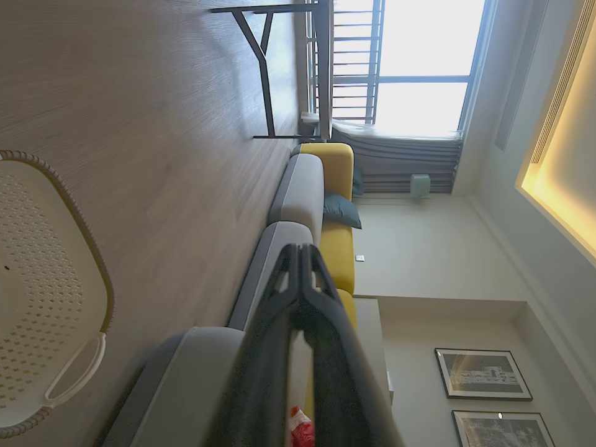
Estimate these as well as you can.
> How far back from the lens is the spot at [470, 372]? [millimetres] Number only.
2218
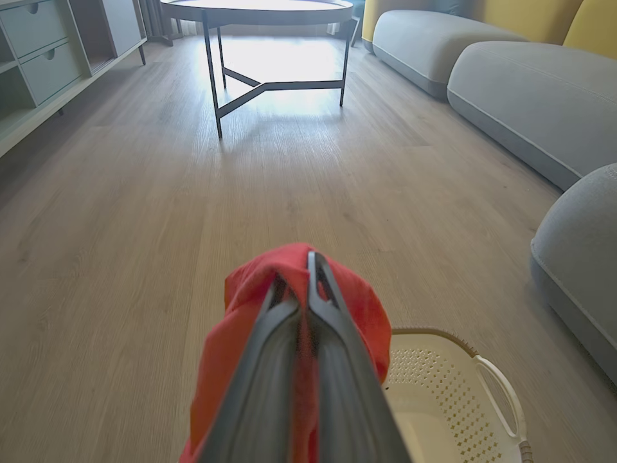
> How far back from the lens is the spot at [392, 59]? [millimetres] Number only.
2103
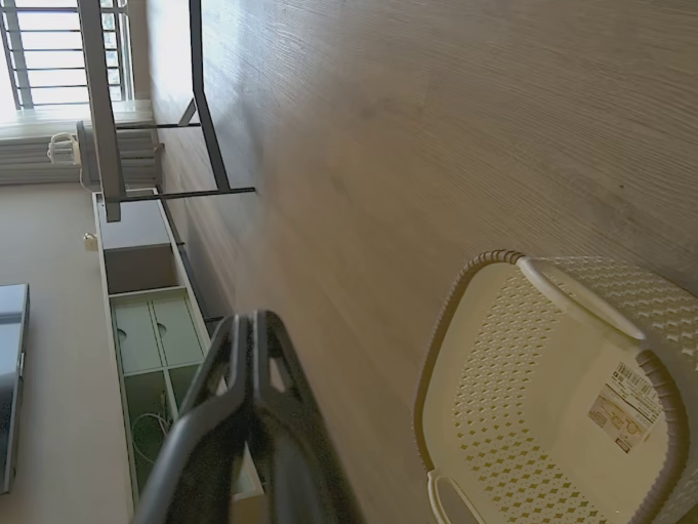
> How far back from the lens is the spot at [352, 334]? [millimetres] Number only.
1086
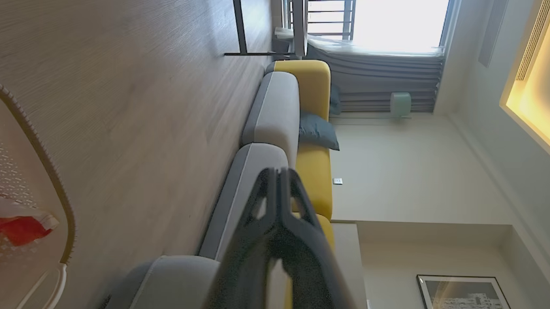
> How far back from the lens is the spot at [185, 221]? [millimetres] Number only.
1275
